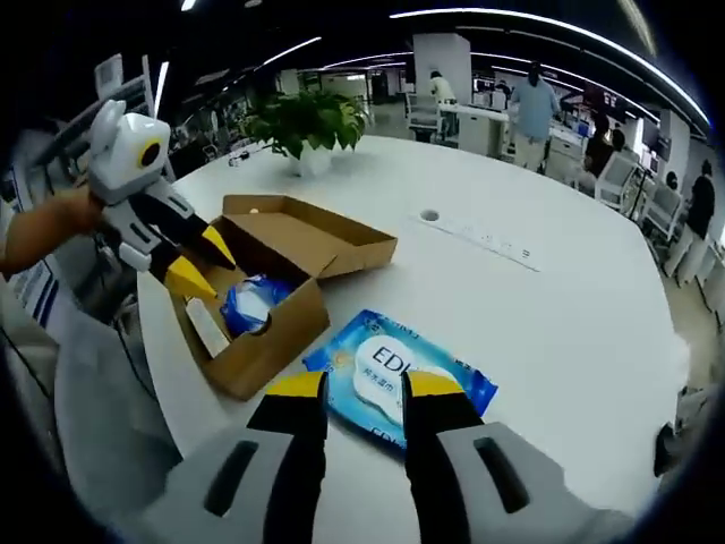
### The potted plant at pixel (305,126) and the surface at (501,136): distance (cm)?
Around 312 centimeters.

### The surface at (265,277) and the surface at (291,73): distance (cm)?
Around 685 centimeters.

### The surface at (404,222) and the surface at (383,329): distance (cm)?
Around 27 centimeters.

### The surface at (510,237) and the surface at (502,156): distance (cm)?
Around 295 centimeters.

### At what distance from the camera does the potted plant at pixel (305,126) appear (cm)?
I'd estimate 58 centimeters.

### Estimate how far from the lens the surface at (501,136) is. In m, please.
I'd estimate 2.50 meters.

